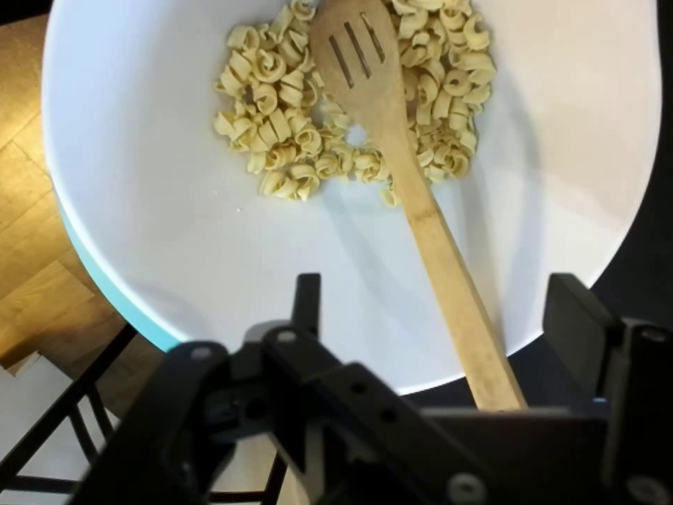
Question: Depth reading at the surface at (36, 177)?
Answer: 4.8 ft

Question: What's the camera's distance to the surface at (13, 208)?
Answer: 5.1 ft

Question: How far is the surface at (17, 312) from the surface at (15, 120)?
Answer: 2.4 ft

